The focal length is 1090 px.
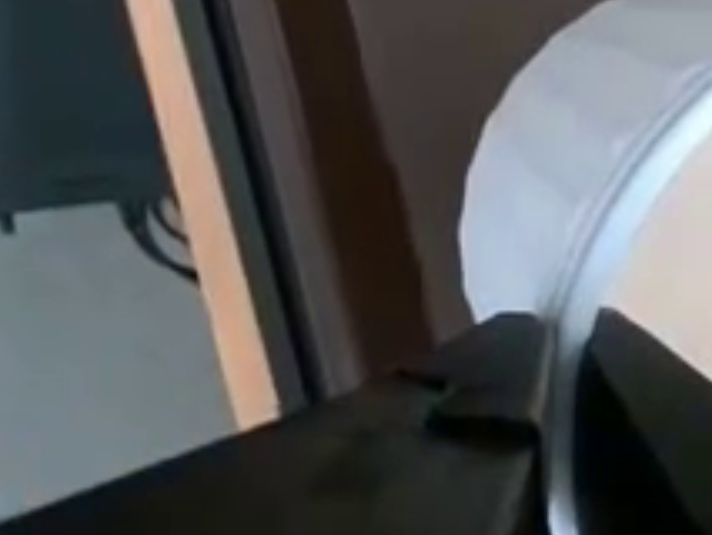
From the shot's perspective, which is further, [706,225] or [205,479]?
[706,225]

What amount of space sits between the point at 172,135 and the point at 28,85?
37.2cm

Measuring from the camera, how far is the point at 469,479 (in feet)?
0.230

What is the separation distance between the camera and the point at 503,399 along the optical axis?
82 mm

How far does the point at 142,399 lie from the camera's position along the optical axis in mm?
1167

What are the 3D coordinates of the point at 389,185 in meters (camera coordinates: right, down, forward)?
(0.008, -0.018, 0.239)

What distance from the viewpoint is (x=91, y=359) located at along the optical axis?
1.171 m

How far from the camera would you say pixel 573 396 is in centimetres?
9.2

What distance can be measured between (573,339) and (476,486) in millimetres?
31

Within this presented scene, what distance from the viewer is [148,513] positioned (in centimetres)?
5.6

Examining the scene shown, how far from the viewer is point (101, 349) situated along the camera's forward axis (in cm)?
116.7

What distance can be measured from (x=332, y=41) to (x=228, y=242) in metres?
0.048

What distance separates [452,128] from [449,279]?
0.110ft

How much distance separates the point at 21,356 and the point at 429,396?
45.85 inches

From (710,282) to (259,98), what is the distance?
0.108 meters

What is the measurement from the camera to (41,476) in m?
1.204

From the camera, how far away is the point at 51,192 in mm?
588

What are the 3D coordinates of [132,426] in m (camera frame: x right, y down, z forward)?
(-0.234, 0.165, 1.173)

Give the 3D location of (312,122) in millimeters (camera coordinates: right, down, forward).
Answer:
(-9, -31, 225)
